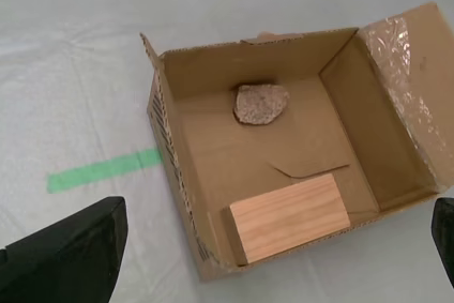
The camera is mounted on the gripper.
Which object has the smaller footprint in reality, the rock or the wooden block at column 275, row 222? the rock
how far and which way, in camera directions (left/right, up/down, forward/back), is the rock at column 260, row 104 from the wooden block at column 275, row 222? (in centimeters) left by 1.3 cm, up by 12.6 cm, forward by 6.2 cm
